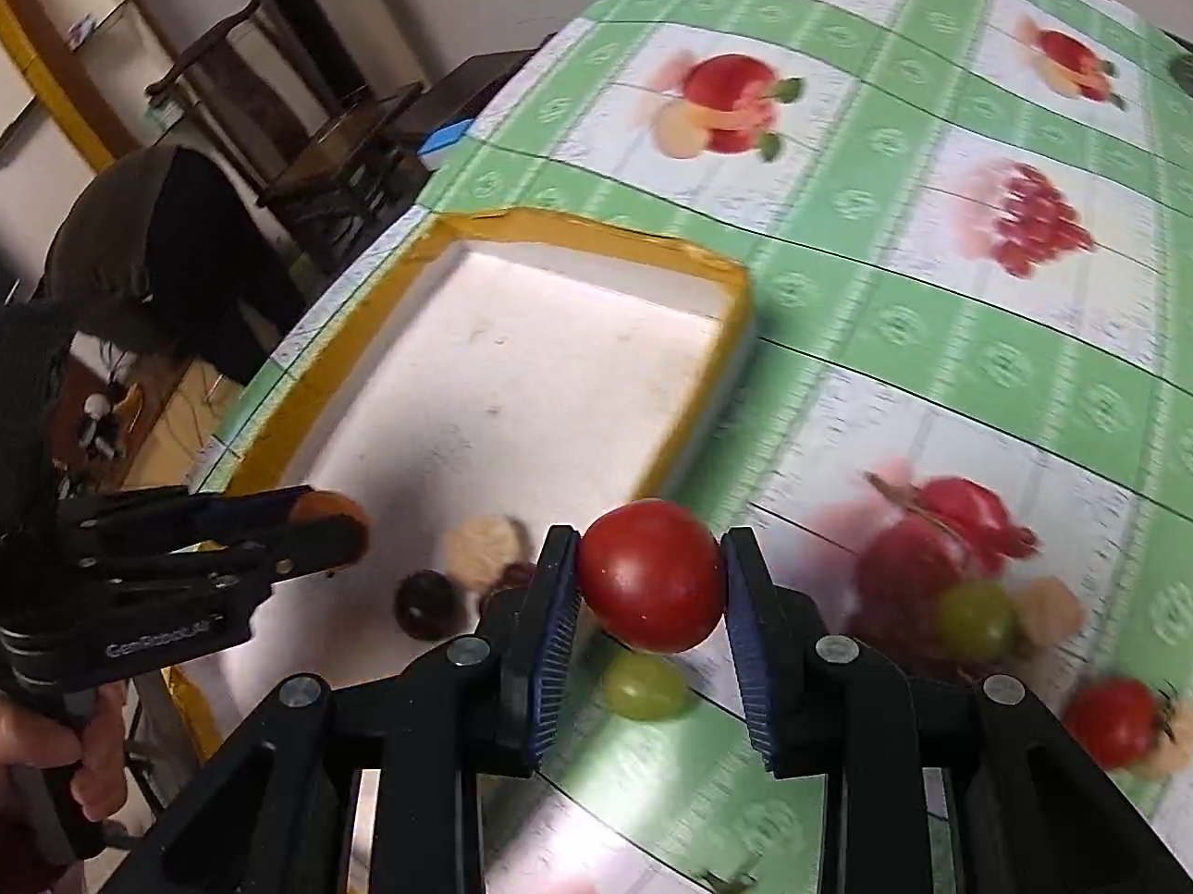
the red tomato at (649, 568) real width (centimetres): 2.8
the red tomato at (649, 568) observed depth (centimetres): 10.3
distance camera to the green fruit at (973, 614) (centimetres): 14.1
